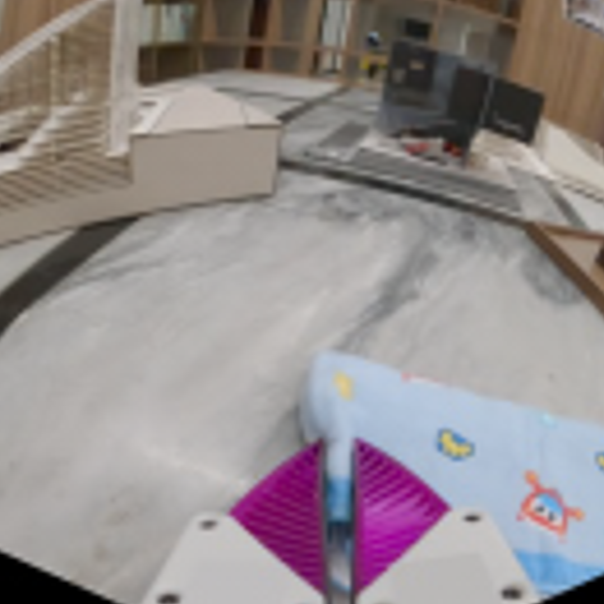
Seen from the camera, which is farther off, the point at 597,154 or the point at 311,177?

The point at 597,154.

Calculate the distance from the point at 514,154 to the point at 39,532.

Approximately 1.140 metres.

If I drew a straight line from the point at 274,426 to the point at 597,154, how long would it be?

Approximately 1.334 metres.

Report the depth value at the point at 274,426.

Approximately 0.217 metres.

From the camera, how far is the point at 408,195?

Approximately 0.521 metres.

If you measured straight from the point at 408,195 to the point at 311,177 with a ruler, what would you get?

Approximately 0.134 metres.

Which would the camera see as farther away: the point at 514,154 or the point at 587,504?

The point at 514,154.

